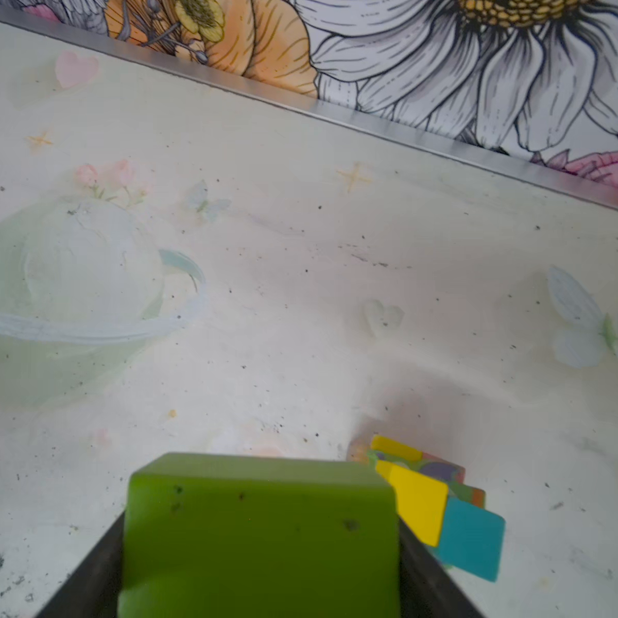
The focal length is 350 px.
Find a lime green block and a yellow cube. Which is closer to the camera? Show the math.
Lime green block: pixel (253, 535), depth ≈ 7.7 cm
Yellow cube: pixel (421, 492), depth ≈ 18.2 cm
Compare the depths: 7.7 < 18.2
Answer: lime green block
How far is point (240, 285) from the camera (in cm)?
31.5
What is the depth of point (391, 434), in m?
0.278
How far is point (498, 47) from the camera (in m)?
0.283
